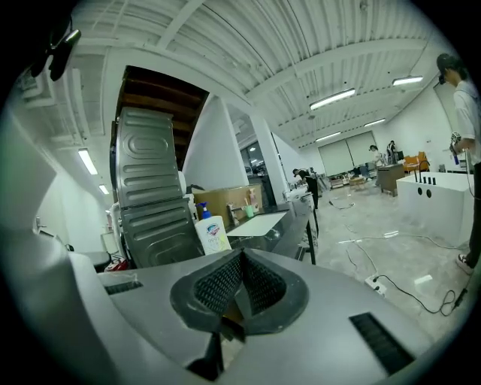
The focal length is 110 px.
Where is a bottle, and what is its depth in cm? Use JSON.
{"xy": [213, 234], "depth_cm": 34.0}
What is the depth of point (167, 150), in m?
0.829
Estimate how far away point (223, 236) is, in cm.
35.9
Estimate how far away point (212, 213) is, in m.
1.015
